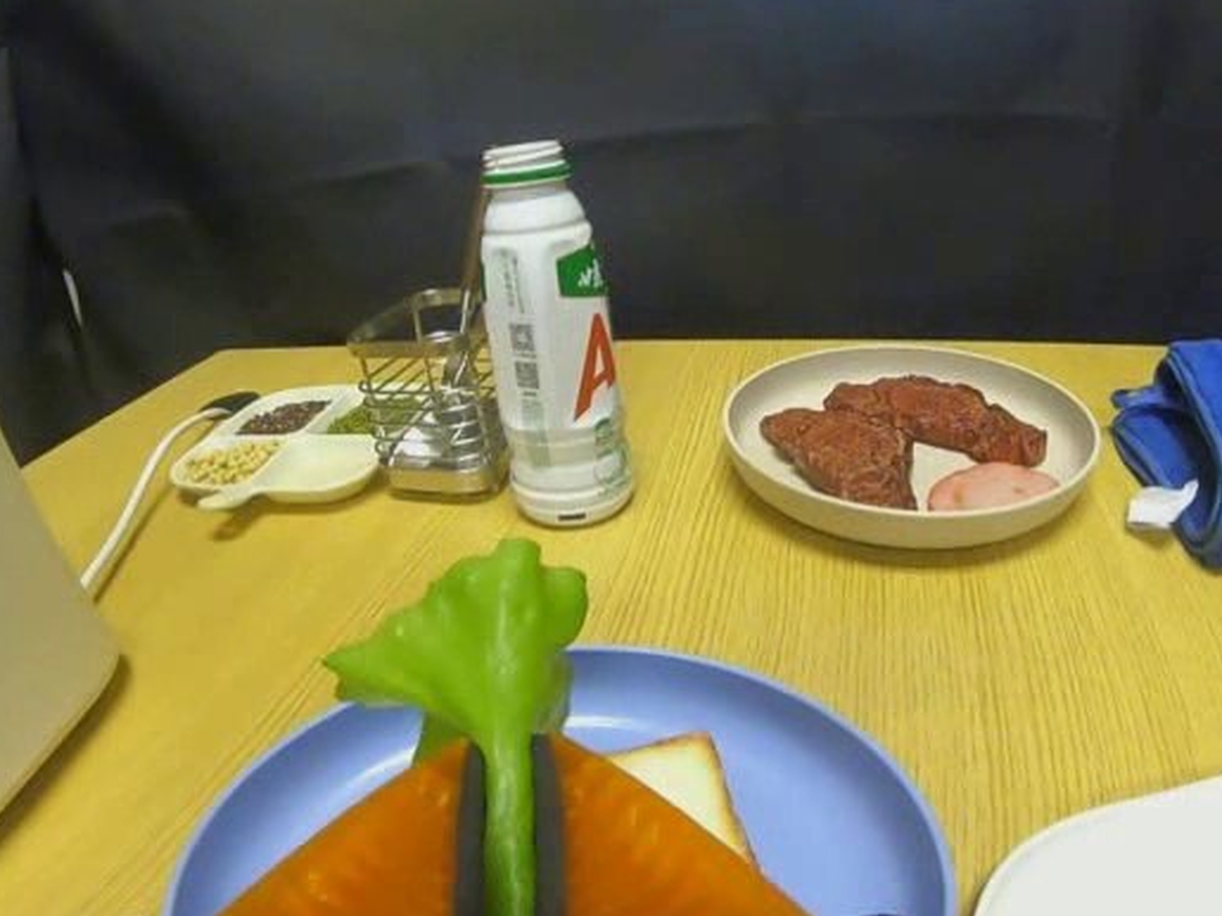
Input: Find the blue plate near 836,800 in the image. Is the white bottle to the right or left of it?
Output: left
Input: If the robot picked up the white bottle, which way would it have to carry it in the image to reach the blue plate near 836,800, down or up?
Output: down
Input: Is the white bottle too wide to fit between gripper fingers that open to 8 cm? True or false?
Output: false
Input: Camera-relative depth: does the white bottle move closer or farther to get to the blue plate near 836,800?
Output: closer
